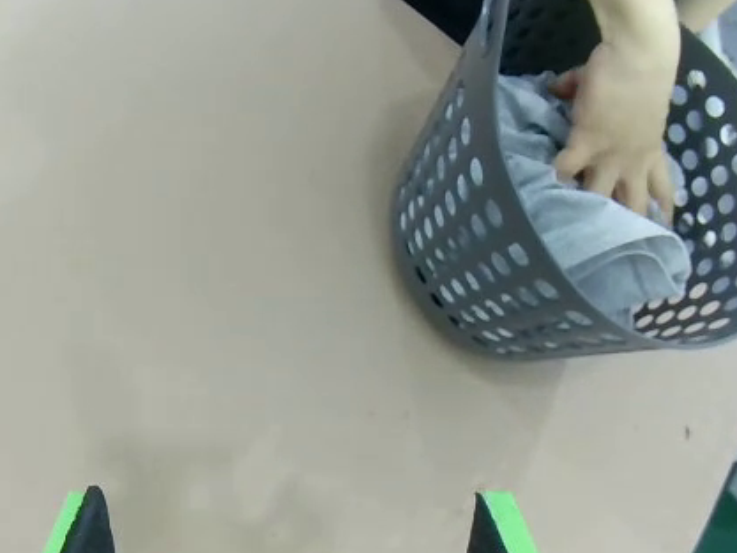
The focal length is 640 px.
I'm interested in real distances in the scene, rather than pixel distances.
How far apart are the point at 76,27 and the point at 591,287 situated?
42.5 cm

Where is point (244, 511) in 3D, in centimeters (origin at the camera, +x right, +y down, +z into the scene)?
(-7.8, 15.2, 38.9)

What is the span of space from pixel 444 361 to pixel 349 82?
0.773ft

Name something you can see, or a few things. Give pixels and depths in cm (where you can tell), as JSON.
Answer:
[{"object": "training pants", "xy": [577, 225], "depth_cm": 33.4}, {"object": "dark mesh basket", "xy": [471, 265]}]

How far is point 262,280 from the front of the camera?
17.26 inches

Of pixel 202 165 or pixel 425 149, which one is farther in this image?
pixel 202 165

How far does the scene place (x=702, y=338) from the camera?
32.7 cm

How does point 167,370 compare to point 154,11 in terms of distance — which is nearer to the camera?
point 167,370

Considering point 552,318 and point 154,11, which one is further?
point 154,11

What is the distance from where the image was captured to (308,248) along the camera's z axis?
0.46 metres

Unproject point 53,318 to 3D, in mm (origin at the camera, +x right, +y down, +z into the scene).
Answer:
(-206, 26, 386)

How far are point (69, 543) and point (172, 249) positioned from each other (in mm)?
340

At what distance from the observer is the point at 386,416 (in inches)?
17.23

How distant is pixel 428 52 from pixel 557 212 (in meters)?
0.27

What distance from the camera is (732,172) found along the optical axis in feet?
1.28

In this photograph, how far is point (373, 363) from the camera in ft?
1.47

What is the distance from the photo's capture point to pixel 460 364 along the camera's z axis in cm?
46.7

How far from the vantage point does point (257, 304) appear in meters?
0.43
